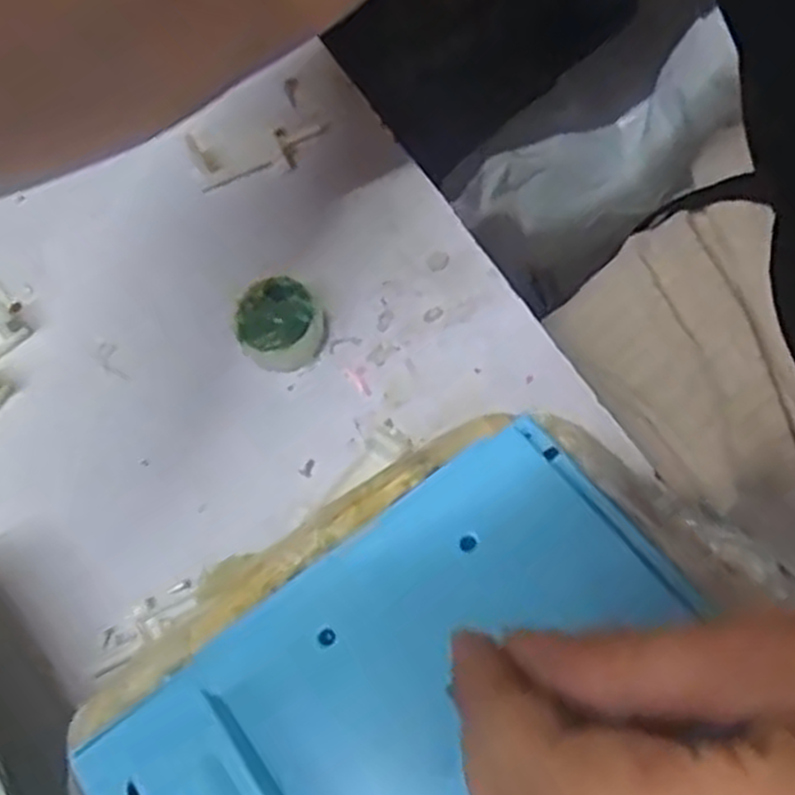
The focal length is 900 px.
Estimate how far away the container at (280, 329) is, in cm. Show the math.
Endpoints: (280, 276), (280, 372)
Real size ≈ 3.7 cm
Apparent size = 372 − 276 = 96 px
Depth = focal length × real size / apparent size = 900 × 3.7 / 96 = 34.7 cm
